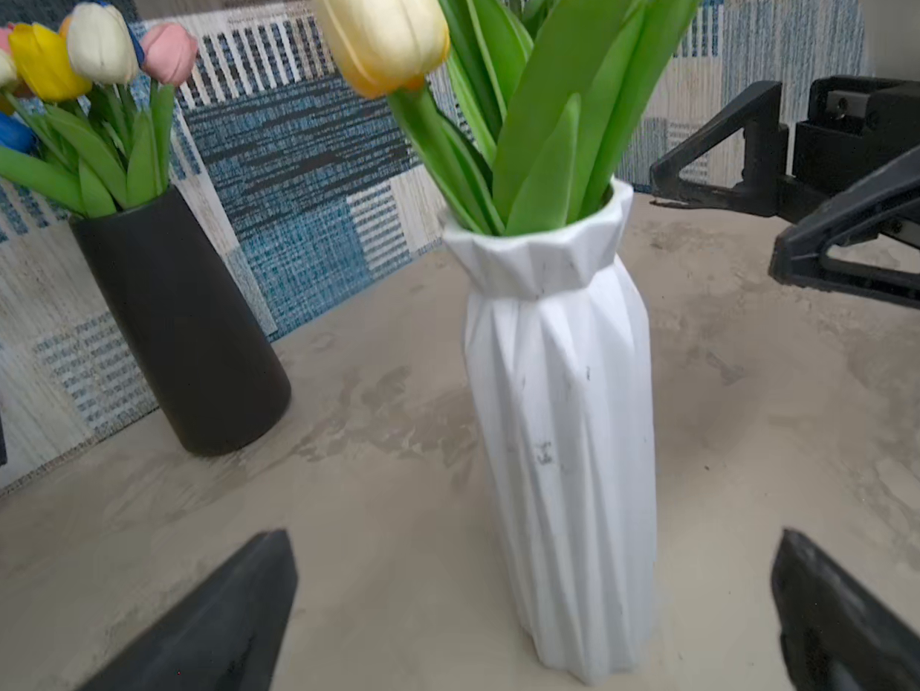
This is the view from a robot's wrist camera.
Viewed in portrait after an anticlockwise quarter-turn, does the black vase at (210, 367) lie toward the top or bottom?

Bottom

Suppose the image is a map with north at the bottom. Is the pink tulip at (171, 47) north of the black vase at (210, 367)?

No

